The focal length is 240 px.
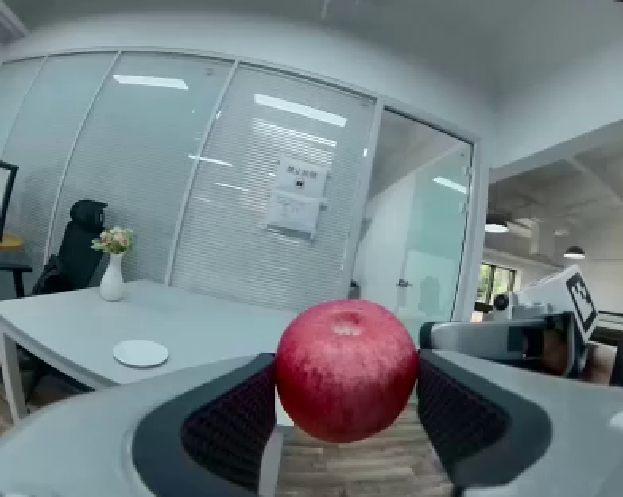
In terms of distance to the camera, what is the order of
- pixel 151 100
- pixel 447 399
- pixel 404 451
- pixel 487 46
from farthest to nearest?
pixel 487 46 > pixel 151 100 > pixel 404 451 > pixel 447 399

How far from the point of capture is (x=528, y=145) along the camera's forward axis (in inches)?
53.55

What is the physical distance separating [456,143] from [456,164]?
0.665 ft

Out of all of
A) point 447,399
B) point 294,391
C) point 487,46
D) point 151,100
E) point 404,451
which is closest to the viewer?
point 447,399

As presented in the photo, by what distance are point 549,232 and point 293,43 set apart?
16.382 ft

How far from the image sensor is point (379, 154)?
169.4 cm

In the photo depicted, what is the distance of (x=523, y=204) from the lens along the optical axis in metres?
2.825

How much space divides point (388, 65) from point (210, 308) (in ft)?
7.310

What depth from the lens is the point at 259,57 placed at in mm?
1560

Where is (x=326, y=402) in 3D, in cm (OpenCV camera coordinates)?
(0.4, 5.6, 8.0)

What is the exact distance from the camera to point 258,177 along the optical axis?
1.545 m

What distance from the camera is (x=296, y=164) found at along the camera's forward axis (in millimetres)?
1562

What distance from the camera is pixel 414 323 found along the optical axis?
5.644 feet

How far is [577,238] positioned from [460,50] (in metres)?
4.144

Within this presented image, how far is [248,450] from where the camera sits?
7.3 centimetres

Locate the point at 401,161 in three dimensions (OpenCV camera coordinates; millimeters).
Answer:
(697, -697, 1731)

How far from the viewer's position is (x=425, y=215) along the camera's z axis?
174.0cm

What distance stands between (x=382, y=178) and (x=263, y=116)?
0.978 metres

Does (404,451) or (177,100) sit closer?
(404,451)

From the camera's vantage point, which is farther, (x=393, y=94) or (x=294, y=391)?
(x=393, y=94)

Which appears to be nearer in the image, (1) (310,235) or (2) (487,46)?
(1) (310,235)

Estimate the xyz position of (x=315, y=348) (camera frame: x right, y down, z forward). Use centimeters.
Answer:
(0.1, 3.8, 8.8)

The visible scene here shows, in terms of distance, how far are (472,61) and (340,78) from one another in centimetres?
157.9
